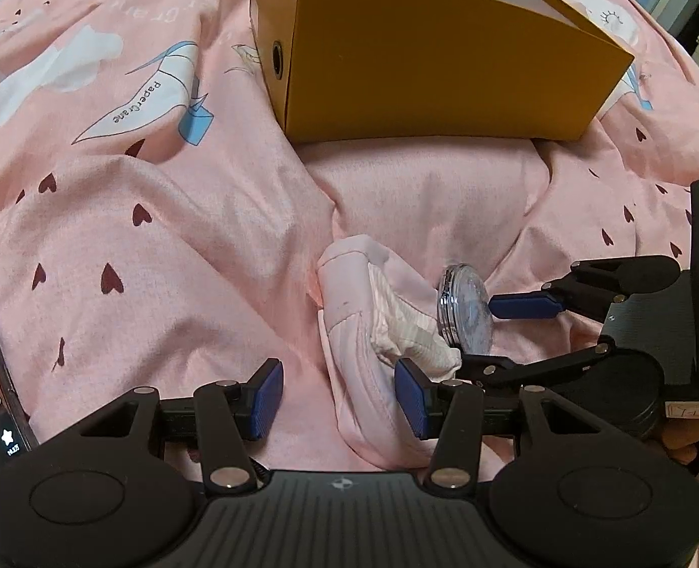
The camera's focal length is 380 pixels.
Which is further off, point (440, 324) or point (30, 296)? Point (440, 324) lies farther out.
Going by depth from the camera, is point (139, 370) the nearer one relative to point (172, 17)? yes
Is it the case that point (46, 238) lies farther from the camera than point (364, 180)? no
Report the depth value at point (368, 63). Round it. Roughly 19 cm from the viewpoint.
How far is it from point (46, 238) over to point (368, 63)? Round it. roughly 19 cm
